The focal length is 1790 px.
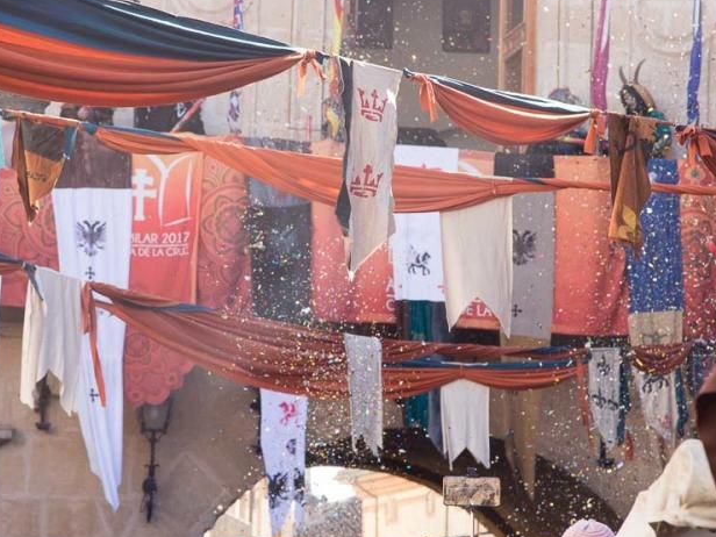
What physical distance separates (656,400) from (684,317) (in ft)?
2.39

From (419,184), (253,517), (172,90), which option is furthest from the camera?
(253,517)

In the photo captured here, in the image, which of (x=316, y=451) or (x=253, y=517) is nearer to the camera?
(x=316, y=451)

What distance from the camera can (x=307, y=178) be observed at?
11.1 m

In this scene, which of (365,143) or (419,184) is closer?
(365,143)

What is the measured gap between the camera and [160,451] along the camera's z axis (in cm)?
1572

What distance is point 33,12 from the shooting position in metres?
6.62

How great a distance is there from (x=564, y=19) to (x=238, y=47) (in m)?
9.61

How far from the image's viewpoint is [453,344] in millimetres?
14341

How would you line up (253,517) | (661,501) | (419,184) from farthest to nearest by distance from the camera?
(253,517), (419,184), (661,501)

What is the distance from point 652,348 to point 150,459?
445 cm

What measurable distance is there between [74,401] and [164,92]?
6745 mm

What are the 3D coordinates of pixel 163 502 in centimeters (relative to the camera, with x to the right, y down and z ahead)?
(-170, 204, 1564)

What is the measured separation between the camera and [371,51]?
21.4 m

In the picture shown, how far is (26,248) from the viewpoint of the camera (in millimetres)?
14666

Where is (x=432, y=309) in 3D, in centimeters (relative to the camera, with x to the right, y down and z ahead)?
(64, 35, 1538)

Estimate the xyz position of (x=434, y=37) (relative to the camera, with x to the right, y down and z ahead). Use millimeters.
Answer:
(913, -2767, 21530)

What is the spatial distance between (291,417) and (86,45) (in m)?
8.35

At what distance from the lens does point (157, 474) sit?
51.5 ft

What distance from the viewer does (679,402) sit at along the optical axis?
15.1 m

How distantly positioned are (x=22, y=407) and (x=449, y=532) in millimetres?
13303

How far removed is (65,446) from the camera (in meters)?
15.5

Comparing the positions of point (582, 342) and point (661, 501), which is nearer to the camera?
point (661, 501)
